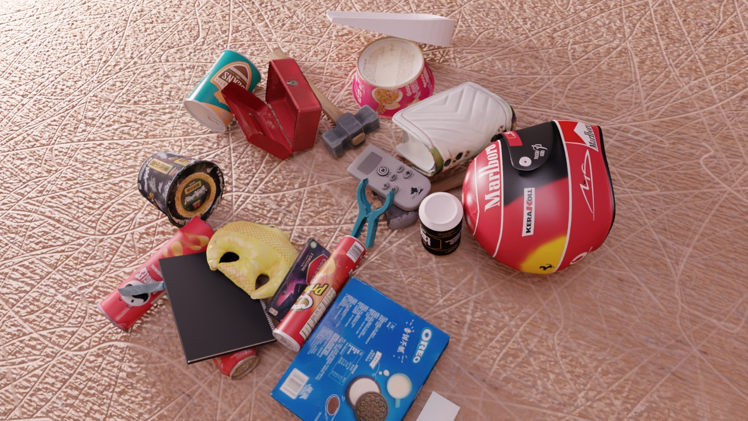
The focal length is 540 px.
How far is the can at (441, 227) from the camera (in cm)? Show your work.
Edges: (441, 192), (441, 255)
Physical span ≈ 11.0 cm
Span in pixels = 255 − 192 = 63 px
Depth = focal length × physical span / span in pixels = 540 × 11.0 / 63 = 94.3 cm
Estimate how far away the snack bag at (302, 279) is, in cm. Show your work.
Edges: (321, 245), (270, 315)
Physical span ≈ 15.3 cm
Span in pixels = √((321 − 270)² + (315 − 245)²) = 87 px
Depth = focal length × physical span / span in pixels = 540 × 15.3 / 87 = 95.0 cm
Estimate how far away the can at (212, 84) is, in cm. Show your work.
Edges: (250, 61), (200, 123)
Physical span ≈ 16.9 cm
Span in pixels = √((250 − 200)² + (123 − 61)²) = 80 px
Depth = focal length × physical span / span in pixels = 540 × 16.9 / 80 = 114.1 cm
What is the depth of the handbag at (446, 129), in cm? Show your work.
Edges: (397, 151), (507, 103)
Physical span ≈ 22.5 cm
Span in pixels = √((507 − 397)² + (151 − 103)²) = 120 px
Depth = focal length × physical span / span in pixels = 540 × 22.5 / 120 = 101.2 cm
